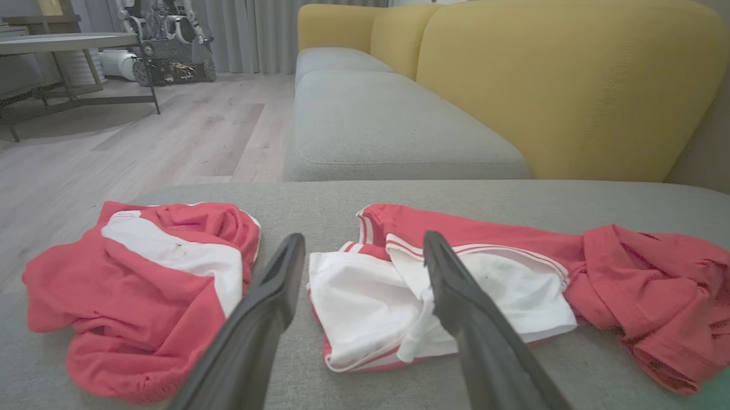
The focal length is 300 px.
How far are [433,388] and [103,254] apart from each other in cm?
27.5

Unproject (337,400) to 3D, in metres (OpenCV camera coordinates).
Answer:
(-0.017, 0.127, 0.187)

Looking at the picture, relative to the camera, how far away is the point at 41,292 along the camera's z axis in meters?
0.21

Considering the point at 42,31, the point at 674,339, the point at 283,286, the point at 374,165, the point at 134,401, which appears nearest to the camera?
the point at 283,286

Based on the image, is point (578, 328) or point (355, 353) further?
point (578, 328)

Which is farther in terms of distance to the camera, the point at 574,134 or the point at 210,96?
the point at 210,96

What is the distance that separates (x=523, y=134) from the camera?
0.78 metres

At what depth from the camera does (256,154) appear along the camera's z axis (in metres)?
1.46

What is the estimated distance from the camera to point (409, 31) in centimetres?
162.6

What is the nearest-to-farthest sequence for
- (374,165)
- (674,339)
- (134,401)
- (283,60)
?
(134,401) < (674,339) < (374,165) < (283,60)

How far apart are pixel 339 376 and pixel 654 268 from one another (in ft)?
0.90

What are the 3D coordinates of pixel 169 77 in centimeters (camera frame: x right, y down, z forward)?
(-177.6, -115.9, 269.7)

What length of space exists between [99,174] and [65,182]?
0.388 feet

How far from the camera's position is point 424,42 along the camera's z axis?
57.81 inches

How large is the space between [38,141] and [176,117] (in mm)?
687

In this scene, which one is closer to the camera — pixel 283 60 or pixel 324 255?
pixel 324 255

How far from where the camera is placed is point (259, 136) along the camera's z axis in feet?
5.52

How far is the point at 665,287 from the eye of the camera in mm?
218

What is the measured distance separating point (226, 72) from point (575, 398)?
155.16 inches

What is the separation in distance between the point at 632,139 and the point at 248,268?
0.78m

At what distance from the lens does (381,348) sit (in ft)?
0.63

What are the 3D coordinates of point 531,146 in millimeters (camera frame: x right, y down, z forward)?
(417, -146, 753)

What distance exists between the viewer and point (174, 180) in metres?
1.19
